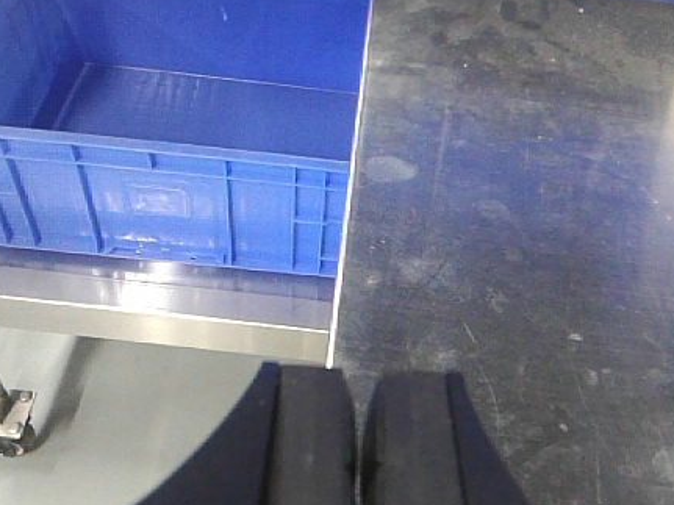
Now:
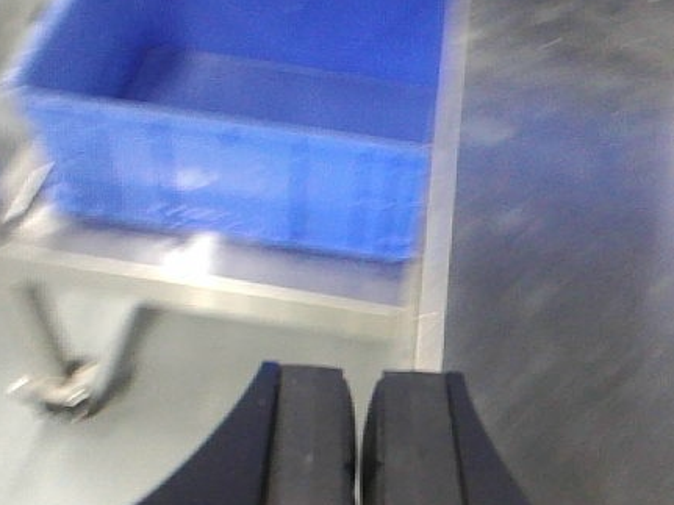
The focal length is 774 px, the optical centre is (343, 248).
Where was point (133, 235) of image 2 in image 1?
[60, 264]
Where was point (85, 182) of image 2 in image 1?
[1, 213]
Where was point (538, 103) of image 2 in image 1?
[451, 133]
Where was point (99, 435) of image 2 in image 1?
[42, 469]
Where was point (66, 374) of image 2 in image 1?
[3, 409]
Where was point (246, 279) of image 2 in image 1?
[180, 307]
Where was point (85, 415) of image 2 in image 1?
[25, 449]
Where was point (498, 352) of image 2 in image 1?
hidden
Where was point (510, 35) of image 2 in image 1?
[422, 57]
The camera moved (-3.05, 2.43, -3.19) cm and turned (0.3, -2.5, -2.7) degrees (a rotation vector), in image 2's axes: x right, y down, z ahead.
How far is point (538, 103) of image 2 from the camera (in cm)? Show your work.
Same point in image 1: (451, 133)
Lens distortion: small
With the camera's turn undone = (451, 133) rotated by (-0.3, 2.5, 2.7) degrees = (491, 142)
Parallax in x = 491 - 538 = -47 px
Pixels from centre = 491 - 343 = 148 px
Depth = (focal length * move right - pixels from centre * move ahead) / parallax = (774 * (-3.05) - 148 * (-3.19)) / (-47) = (-2360.7 - (-472.12)) / (-47) = -1888.58 / (-47) = 40.2 cm
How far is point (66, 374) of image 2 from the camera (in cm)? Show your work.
Same point in image 1: (3, 409)
Lens distortion: small
With the camera's turn undone = (3, 409) rotated by (-0.3, 2.5, 2.7) degrees = (35, 395)
Parallax in x = 35 - 66 = -31 px
Pixels from centre = 35 - 343 = -308 px
Depth = (focal length * move right - pixels from centre * move ahead) / parallax = (774 * (-3.05) - (-308) * (-3.19)) / (-31) = (-2360.7 - 982.52) / (-31) = -3343.22 / (-31) = 107.8 cm
